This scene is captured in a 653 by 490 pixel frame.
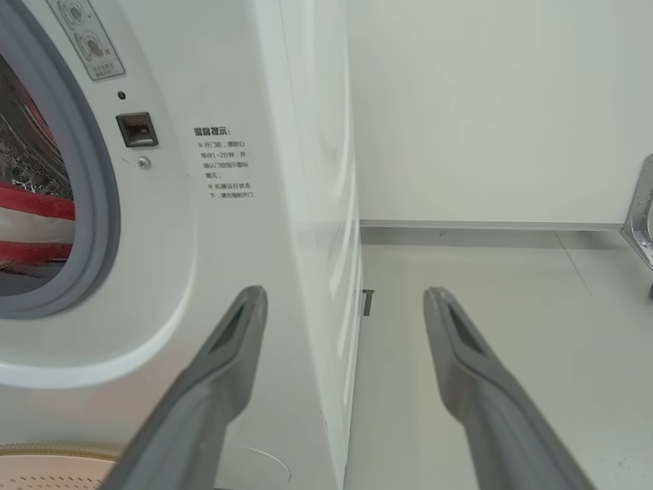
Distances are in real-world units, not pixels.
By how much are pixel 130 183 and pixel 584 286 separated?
33.89 inches

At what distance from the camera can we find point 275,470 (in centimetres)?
43.5

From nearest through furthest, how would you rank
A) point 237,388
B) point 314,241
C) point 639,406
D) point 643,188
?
1. point 237,388
2. point 314,241
3. point 639,406
4. point 643,188

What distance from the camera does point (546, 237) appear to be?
3.239 feet

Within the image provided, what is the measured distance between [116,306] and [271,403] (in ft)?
0.538

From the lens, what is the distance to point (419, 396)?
61.2 cm

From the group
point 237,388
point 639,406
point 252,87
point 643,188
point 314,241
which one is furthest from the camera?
point 643,188

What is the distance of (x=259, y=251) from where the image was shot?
279mm

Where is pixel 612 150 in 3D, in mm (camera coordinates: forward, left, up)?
(775, -542, 180)

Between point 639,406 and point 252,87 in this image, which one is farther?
point 639,406

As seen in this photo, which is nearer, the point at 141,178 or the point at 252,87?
the point at 252,87

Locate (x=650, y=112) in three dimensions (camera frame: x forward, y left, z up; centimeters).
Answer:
(73.0, -57.9, 23.7)

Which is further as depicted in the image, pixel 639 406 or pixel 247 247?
pixel 639 406

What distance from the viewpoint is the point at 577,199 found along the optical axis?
0.838m

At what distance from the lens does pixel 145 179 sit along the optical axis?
11.08 inches

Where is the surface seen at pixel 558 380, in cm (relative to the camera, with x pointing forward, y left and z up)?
(61.7, -37.0, -21.5)

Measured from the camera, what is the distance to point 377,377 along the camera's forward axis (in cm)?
65.4

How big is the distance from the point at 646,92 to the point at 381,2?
0.485 metres

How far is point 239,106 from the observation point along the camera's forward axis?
0.232m

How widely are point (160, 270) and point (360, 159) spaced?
0.614 m

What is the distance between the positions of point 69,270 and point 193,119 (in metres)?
0.187

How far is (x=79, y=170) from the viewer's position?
279mm

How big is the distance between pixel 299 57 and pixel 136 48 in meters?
0.104
